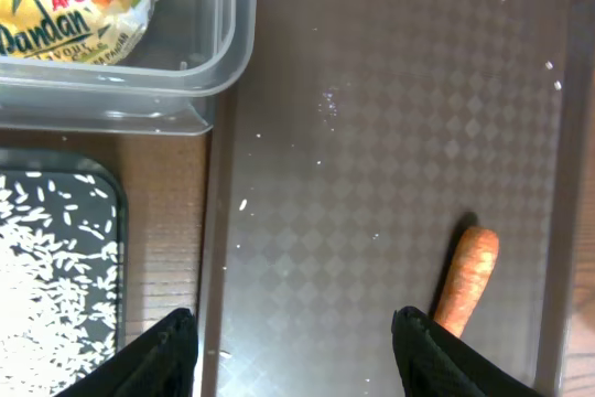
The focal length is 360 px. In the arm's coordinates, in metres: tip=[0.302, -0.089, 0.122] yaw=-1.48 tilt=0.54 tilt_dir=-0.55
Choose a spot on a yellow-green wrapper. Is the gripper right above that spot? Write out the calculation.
Yellow-green wrapper: at (71, 31)
Going straight down, the gripper lands at: (218, 248)
Error right in the image ≈ -0.074 m
Error up in the image ≈ 0.113 m
Image right, in the arm's axes = (cos(yaw), sin(yaw)) = (cos(-1.48), sin(-1.48)) = (0.091, -0.996)
Image up, in the arm's axes = (-sin(yaw), cos(yaw)) = (0.996, 0.091)
Move = error right × image right + error up × image up = -0.074 × (0.091, -0.996) + 0.113 × (0.996, 0.091) = (0.106, 0.084) m
New position = tip + move = (0.302, -0.089) + (0.106, 0.084) = (0.408, -0.005) m
Length of the move = √(0.106² + 0.084²) = 0.135 m
Lined up (within 0.02 m)? 0.135 ≥ 0.02, so no
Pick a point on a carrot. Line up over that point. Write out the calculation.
Carrot: at (477, 248)
Going straight down, the gripper lands at: (218, 248)
Error right in the image ≈ 0.176 m
Error up in the image ≈ -0.005 m
Image right, in the arm's axes = (cos(yaw), sin(yaw)) = (cos(-1.48), sin(-1.48)) = (0.091, -0.996)
Image up, in the arm's axes = (-sin(yaw), cos(yaw)) = (0.996, 0.091)
Move = error right × image right + error up × image up = 0.176 × (0.091, -0.996) + (-0.005) × (0.996, 0.091) = (0.011, -0.176) m
New position = tip + move = (0.302, -0.089) + (0.011, -0.176) = (0.313, -0.265) m
Length of the move = √(0.011² + (-0.176)²) = 0.176 m
Lined up already (within 0.02 m)? 0.176 ≥ 0.02, so no
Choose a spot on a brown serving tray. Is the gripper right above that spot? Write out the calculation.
Brown serving tray: at (401, 130)
Going straight down, the gripper lands at: (218, 248)
Error right in the image ≈ 0.127 m
Error up in the image ≈ 0.078 m
Image right, in the arm's axes = (cos(yaw), sin(yaw)) = (cos(-1.48), sin(-1.48)) = (0.091, -0.996)
Image up, in the arm's axes = (-sin(yaw), cos(yaw)) = (0.996, 0.091)
Move = error right × image right + error up × image up = 0.127 × (0.091, -0.996) + 0.078 × (0.996, 0.091) = (0.089, -0.119) m
New position = tip + move = (0.302, -0.089) + (0.089, -0.119) = (0.391, -0.208) m
Length of the move = √(0.089² + (-0.119)²) = 0.149 m
Lined up (within 0.02 m)? 0.149 ≥ 0.02, so no
